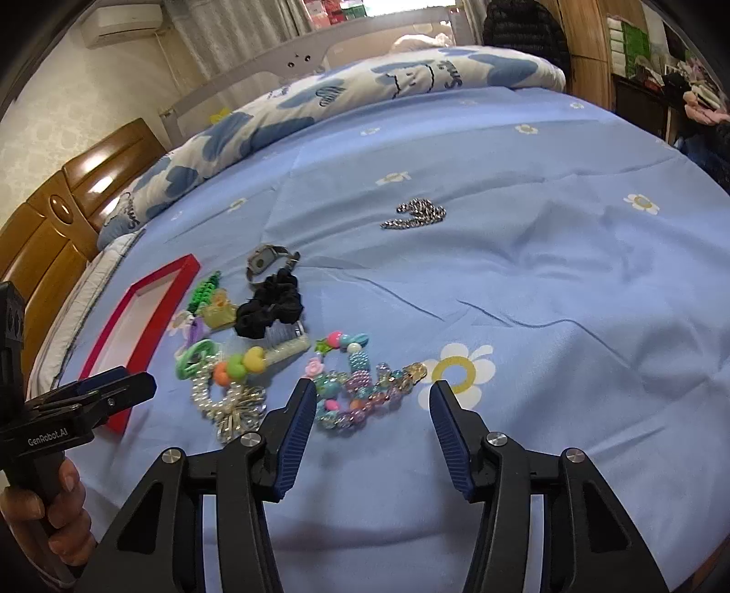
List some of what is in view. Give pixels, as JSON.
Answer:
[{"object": "beaded bracelet", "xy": [361, 392]}]

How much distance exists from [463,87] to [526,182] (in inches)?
27.20

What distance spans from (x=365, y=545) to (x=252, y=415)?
116 millimetres

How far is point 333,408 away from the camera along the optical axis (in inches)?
6.43

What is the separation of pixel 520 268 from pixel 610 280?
81 millimetres

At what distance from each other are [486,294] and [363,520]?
6.47 inches

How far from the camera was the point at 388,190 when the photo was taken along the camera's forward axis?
1.116 feet

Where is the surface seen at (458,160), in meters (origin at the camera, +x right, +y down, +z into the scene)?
(0.127, -0.222, 0.352)

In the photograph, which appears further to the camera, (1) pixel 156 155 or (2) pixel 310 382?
(1) pixel 156 155

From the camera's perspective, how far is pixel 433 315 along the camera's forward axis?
0.630ft

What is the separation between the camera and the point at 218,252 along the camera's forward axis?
1.254ft

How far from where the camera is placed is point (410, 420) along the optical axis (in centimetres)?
14.7

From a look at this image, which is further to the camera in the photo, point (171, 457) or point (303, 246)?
point (303, 246)

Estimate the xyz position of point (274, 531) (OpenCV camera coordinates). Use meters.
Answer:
(-0.054, 0.122, 0.115)

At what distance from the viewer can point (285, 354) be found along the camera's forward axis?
200 millimetres

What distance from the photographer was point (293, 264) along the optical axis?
0.290 metres

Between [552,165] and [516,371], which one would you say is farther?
[552,165]

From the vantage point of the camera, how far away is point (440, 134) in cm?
44.2
